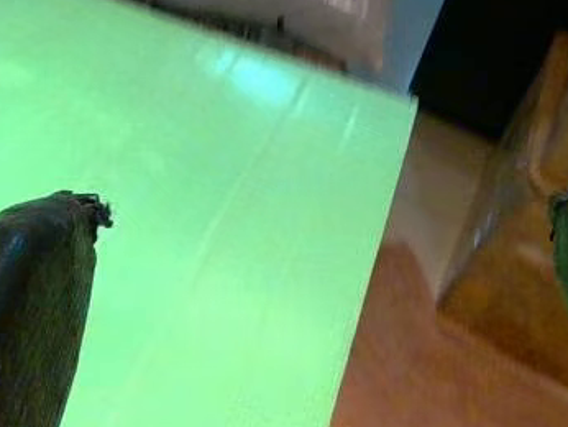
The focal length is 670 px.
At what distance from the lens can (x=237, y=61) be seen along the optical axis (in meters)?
0.45

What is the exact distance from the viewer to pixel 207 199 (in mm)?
345

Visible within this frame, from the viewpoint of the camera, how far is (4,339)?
0.07 metres

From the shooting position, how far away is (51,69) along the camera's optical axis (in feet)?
1.30

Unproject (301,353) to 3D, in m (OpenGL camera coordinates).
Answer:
(0.007, -0.059, -0.289)

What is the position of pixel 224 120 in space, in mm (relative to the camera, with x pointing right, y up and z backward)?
(-36, 56, -397)

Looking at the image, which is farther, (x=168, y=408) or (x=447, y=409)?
(x=447, y=409)

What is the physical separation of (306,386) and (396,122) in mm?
210

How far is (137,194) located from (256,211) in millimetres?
62

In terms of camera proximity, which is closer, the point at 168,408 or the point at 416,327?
the point at 168,408

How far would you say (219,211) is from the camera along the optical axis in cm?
34.1

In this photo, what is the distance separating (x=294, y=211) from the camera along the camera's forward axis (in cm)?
35.2

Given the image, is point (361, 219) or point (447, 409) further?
point (447, 409)

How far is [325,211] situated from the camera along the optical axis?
14.04 inches

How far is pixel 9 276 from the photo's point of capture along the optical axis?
7.2 centimetres

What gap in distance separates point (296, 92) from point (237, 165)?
9.1 cm

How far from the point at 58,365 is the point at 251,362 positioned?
0.20 meters

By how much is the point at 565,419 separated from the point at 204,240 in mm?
792

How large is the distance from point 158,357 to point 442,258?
2.816 ft

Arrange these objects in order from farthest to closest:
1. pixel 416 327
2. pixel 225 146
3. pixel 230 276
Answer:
pixel 416 327 → pixel 225 146 → pixel 230 276

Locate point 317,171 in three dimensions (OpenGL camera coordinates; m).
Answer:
(0.019, 0.024, -0.379)

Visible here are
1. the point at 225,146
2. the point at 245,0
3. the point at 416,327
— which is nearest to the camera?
the point at 225,146

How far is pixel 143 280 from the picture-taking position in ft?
0.98
